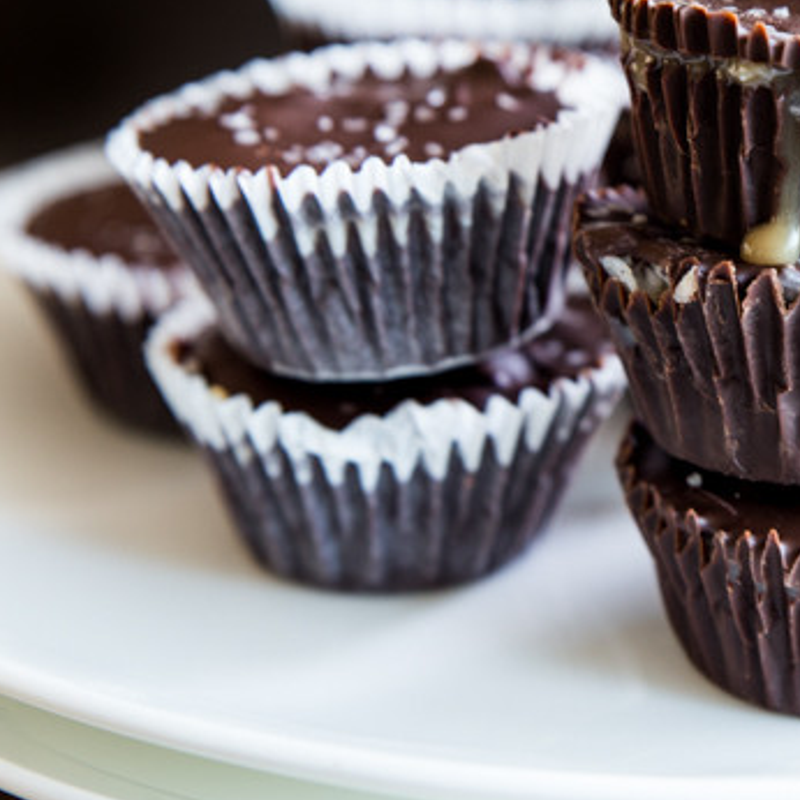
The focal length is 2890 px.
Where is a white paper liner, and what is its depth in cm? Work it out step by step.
Pixel: (380, 216)
Opposite edges: (176, 243), (597, 169)
Apparent size = sqrt((597 - 176)**2 + (243 - 169)**2) = 427 px
Physical size ~ 4.6 cm
Distance = focal length * physical size / apparent size = 2890 * 4.6 / 427 = 31.1 cm
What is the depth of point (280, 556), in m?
0.315
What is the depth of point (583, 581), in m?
0.315
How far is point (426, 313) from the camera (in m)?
0.312
